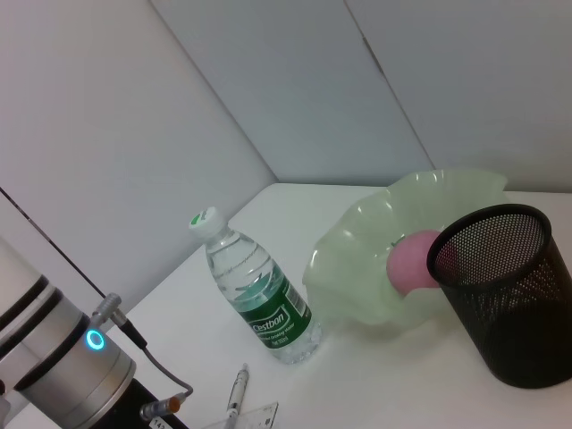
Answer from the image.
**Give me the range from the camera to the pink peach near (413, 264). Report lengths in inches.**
Depth: 19.1 in.

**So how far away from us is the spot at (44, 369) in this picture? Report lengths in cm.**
I'd estimate 35.9 cm.

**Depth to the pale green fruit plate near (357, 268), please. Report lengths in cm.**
Roughly 58.7 cm.

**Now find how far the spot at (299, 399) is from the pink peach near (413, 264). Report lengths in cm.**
16.3 cm

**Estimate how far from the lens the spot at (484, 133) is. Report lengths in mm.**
Maybe 563 mm.

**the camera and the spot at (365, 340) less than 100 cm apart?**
yes

